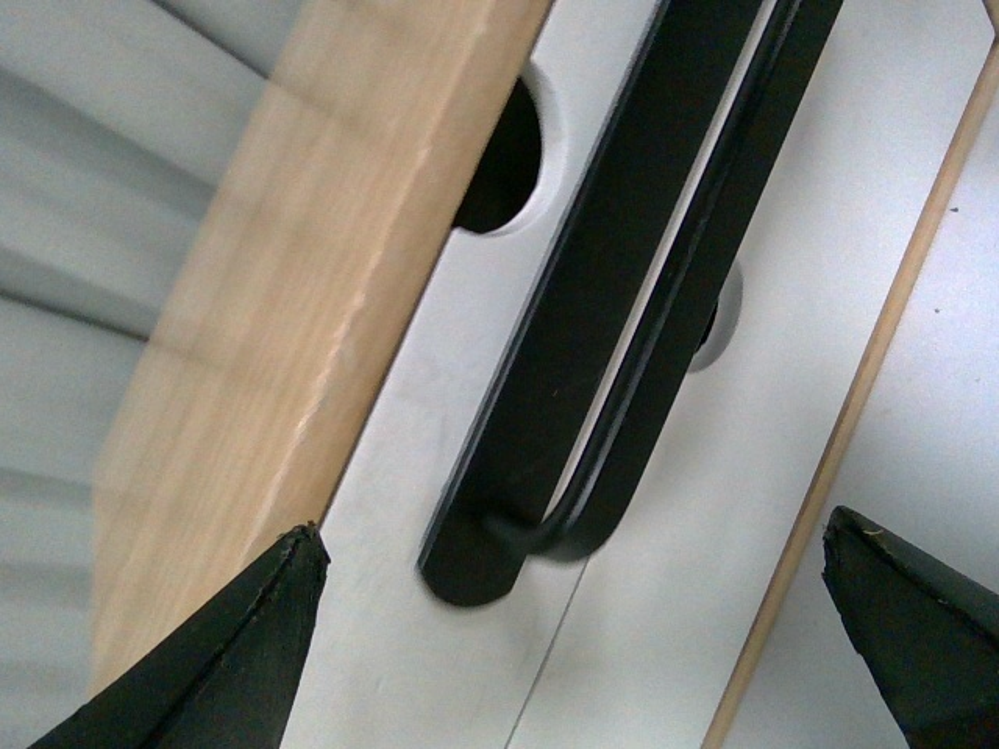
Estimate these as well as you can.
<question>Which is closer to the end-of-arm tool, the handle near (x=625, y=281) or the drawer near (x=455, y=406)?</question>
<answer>the drawer</answer>
